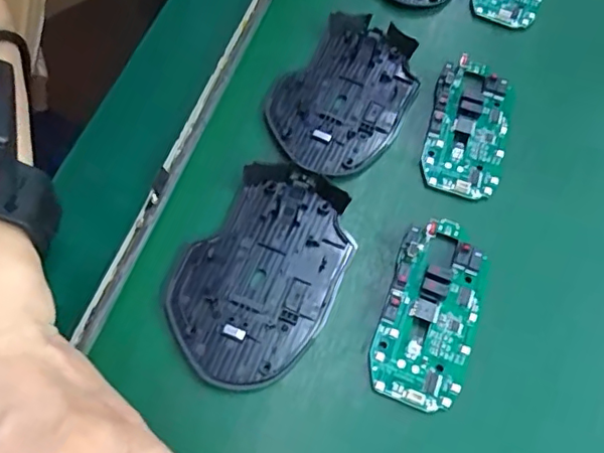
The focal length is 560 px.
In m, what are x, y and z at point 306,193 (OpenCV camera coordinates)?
(0.002, -0.018, 0.304)

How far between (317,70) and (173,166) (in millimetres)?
107

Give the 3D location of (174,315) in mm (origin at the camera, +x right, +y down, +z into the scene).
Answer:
(-60, 42, 265)

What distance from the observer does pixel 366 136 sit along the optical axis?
32.7 cm

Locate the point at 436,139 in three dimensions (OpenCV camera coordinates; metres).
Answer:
(0.078, -0.050, 0.328)

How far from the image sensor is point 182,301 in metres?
0.270

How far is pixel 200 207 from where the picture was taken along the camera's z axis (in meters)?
0.302

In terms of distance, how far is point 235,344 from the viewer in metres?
0.264

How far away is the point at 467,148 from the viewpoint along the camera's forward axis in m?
0.328

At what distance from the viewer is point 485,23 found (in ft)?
1.243

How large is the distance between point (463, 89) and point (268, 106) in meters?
0.118

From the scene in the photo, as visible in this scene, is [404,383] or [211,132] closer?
[404,383]

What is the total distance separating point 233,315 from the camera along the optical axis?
0.270 meters

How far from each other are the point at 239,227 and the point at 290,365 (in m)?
0.077

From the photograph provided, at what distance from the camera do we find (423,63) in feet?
1.152

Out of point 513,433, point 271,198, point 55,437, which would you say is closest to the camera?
point 55,437

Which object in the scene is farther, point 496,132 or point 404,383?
point 496,132

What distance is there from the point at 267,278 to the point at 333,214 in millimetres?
51

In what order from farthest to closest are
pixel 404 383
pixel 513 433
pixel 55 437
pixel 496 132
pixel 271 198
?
pixel 513 433, pixel 496 132, pixel 271 198, pixel 404 383, pixel 55 437

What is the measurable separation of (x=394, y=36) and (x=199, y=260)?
18.9 centimetres

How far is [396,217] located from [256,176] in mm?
79

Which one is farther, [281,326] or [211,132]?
[211,132]

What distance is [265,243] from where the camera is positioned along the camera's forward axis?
0.956 ft
